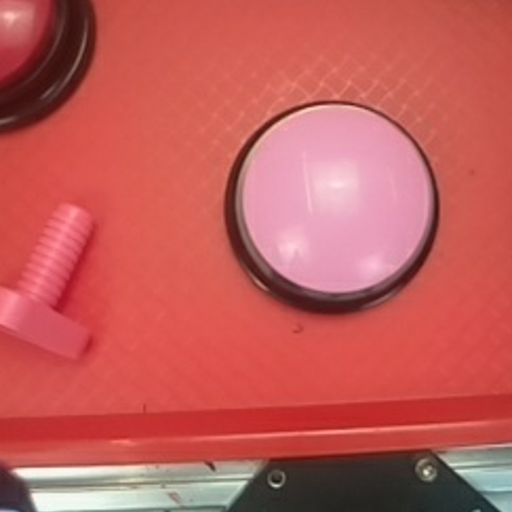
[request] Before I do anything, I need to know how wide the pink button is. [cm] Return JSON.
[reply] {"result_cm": 7.9}
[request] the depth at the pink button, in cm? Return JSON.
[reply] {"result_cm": 25.5}
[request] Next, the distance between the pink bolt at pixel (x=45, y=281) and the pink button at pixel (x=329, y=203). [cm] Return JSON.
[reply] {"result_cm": 11.3}
